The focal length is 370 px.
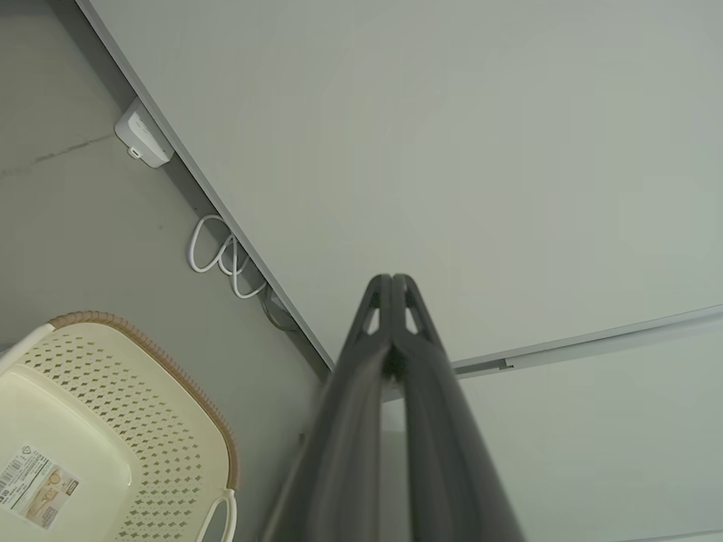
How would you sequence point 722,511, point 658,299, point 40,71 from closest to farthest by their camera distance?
point 40,71
point 658,299
point 722,511

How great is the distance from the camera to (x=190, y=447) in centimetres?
49.5

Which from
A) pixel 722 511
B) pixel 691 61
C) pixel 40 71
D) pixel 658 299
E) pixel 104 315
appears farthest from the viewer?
pixel 722 511

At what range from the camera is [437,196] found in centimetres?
65.0

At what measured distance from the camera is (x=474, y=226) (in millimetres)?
675

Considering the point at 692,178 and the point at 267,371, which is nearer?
the point at 692,178

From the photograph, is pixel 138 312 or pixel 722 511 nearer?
pixel 138 312

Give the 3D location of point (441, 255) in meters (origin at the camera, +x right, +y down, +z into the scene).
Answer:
(0.160, -0.031, 0.722)

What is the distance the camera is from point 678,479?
3.497 ft

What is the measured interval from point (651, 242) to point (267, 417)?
845 mm

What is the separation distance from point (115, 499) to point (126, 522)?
0.034 m

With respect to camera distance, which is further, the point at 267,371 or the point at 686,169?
the point at 267,371

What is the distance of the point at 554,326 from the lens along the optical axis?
787mm

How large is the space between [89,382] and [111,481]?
0.451 ft

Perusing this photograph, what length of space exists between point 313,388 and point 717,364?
39.24 inches

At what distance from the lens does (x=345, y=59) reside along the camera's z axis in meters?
0.545

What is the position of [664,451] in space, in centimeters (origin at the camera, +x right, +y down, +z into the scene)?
(89.6, 54.0, 99.0)

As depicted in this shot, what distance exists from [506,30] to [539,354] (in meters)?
0.695

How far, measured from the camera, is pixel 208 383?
68.6 cm

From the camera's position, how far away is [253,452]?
2.434ft

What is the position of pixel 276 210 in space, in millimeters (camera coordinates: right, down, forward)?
(-159, -116, 717)

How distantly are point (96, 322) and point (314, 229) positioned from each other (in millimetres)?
404

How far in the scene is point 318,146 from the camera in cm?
63.1
